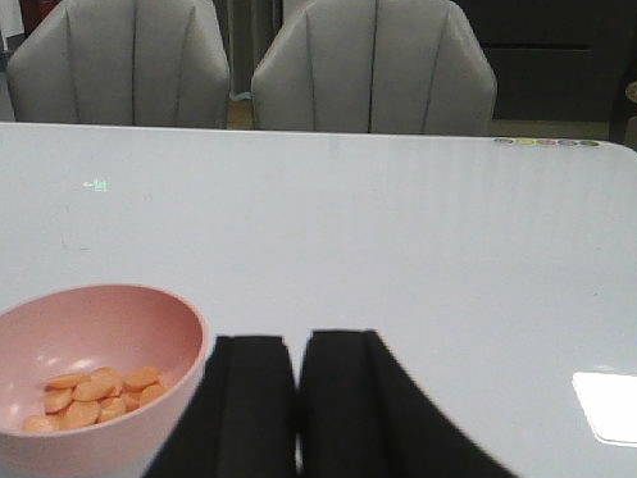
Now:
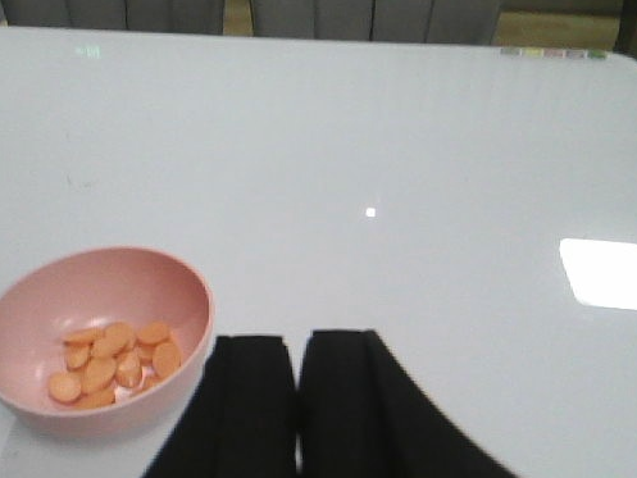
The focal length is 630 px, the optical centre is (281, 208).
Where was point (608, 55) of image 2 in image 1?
[600, 143]
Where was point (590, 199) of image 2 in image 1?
[599, 261]
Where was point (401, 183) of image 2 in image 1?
[404, 247]
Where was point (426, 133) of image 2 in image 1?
[426, 205]
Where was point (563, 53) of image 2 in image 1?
[555, 141]
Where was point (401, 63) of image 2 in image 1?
[399, 149]
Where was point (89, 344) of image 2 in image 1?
[71, 387]
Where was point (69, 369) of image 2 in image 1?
[48, 413]
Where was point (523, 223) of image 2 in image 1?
[533, 282]
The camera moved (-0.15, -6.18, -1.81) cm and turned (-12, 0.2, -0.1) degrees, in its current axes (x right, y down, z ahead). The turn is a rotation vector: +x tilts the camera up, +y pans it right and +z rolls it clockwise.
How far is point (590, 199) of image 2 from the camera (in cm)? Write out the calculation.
Same point in image 1: (599, 261)
Lens distortion: small
Corrected for the turn = (599, 261) rotated by (12, -0.2, 0.1) degrees = (598, 129)
Disparity in y = 129 - 199 = -70 px
Pixels from centre = 129 - 208 = -79 px
Depth = (focal length * move down - pixels from centre * move ahead) / disparity = (630 * (-6.18) - (-79) * (-1.81)) / (-70) = (-3893.4 - 142.99) / (-70) = -4036.39 / (-70) = 57.7 cm
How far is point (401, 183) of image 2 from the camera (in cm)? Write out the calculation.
Same point in image 1: (404, 247)
Lens distortion: small
Corrected for the turn = (404, 247) rotated by (12, -0.2, 0.1) degrees = (403, 115)
Disparity in y = 115 - 183 = -68 px
Pixels from centre = 115 - 208 = -93 px
Depth = (focal length * move down - pixels from centre * move ahead) / disparity = (630 * (-6.18) - (-93) * (-1.81)) / (-68) = (-3893.4 - 168.33) / (-68) = -4061.73 / (-68) = 59.7 cm
